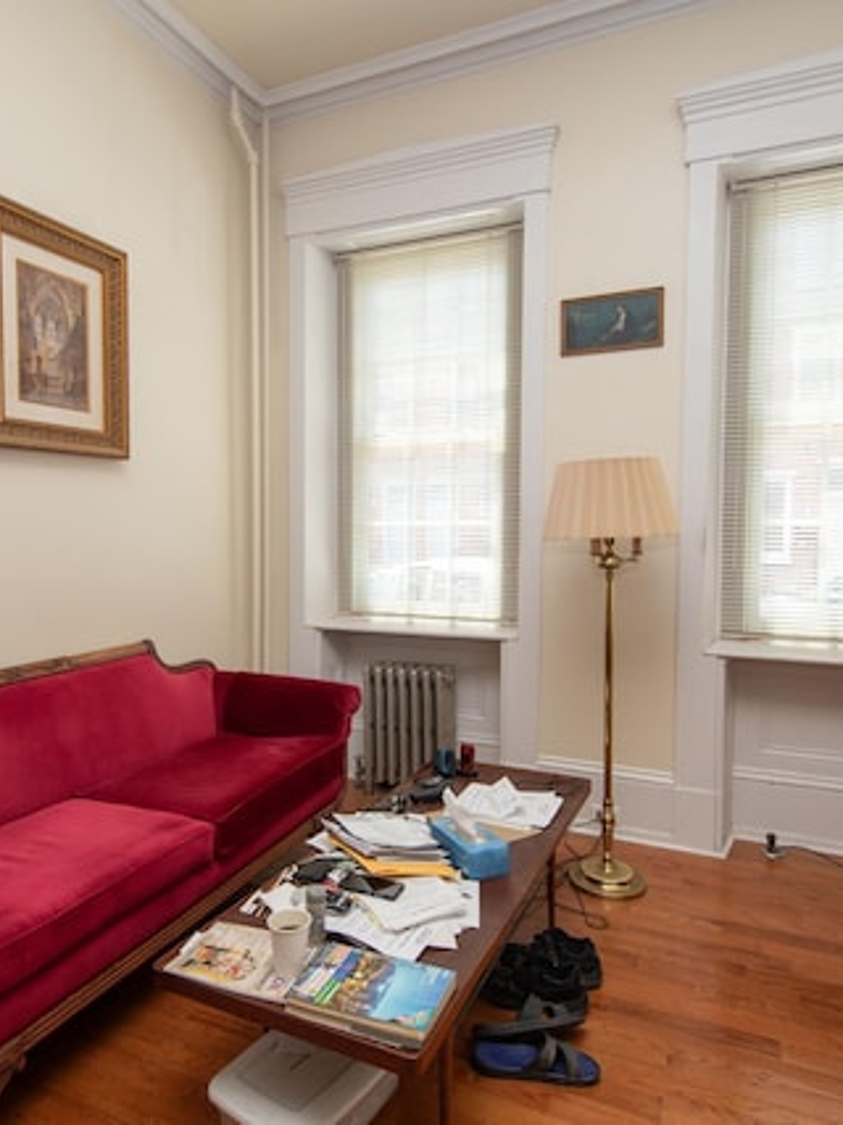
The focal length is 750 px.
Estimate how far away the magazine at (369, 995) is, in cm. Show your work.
Opposite edges: (301, 972), (439, 1015)
True span ≈ 26.2 cm
Span in the image = √((439 - 301)² + (1015 - 972)²) = 145 px
Depth = focal length × true span / span in the image = 750 × 26.2 / 145 = 135.5 cm
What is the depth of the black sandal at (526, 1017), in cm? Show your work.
Opposite edges: (478, 1025), (586, 1018)
True span ≈ 27.4 cm
Span in the image = √((586 - 478)² + (1025 - 1018)²) = 108 px
Depth = focal length × true span / span in the image = 750 × 27.4 / 108 = 190.3 cm
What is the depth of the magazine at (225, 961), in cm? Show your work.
Opposite edges: (170, 957), (288, 986)
True span ≈ 23.7 cm
Span in the image = √((288 - 170)² + (986 - 957)²) = 122 px
Depth = focal length × true span / span in the image = 750 × 23.7 / 122 = 145.7 cm
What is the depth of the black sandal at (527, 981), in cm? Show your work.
Opposite edges: (479, 990), (588, 990)
True span ≈ 29.2 cm
Span in the image = 588 - 479 = 109 px
Depth = focal length × true span / span in the image = 750 × 29.2 / 109 = 200.9 cm
